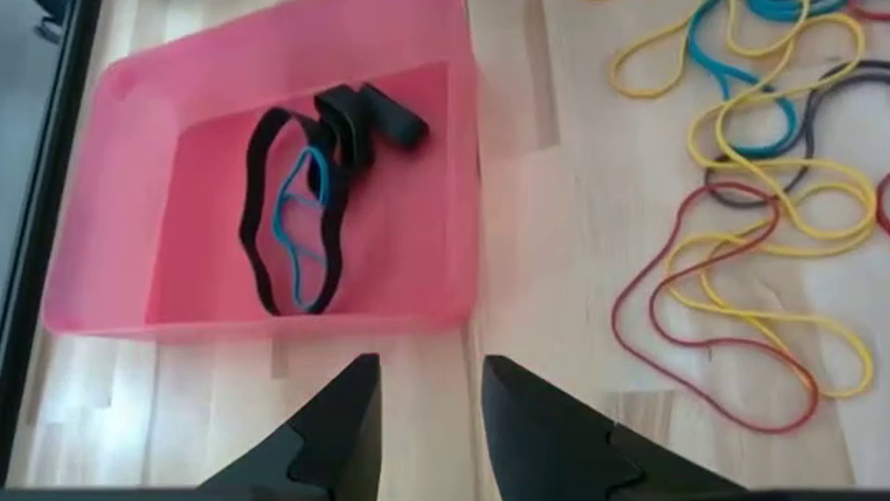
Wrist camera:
Input: To get my fingers lined up with the bright pink translucent bin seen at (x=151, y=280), which way and how far do I move sideways, in cm? Tell me briefly.
Output: 17.5 cm to the left or so.
Input: Is the gripper going to be short of the bright pink translucent bin even after moving 43 cm in the direction it points?
Output: no
